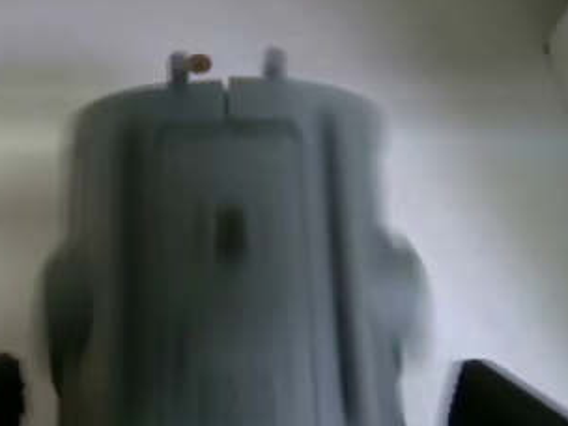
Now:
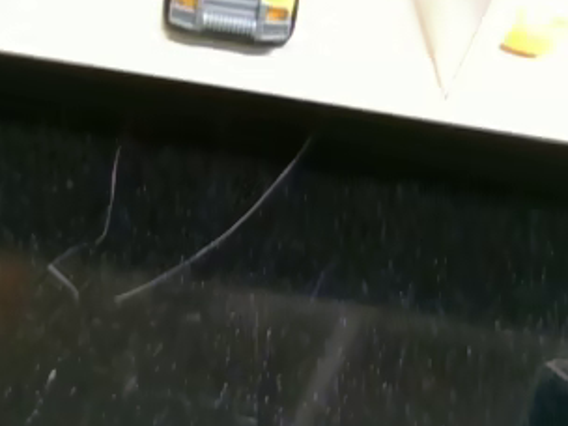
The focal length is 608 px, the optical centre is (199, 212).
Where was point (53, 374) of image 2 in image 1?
out of view
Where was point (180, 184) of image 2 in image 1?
out of view
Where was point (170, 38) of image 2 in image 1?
out of view
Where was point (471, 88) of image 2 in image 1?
out of view
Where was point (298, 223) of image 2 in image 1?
out of view
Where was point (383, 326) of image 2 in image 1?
out of view
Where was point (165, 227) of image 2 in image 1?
out of view
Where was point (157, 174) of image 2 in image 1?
out of view
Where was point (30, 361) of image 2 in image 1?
out of view
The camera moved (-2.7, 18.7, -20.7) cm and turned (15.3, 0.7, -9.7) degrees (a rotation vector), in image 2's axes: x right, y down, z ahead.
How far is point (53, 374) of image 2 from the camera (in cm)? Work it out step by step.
Match in image 1: out of view, so can't triangulate
Depth ≈ 26.2 cm
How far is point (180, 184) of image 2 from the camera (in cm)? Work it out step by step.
Match in image 1: out of view, so can't triangulate
Depth ≈ 35.2 cm
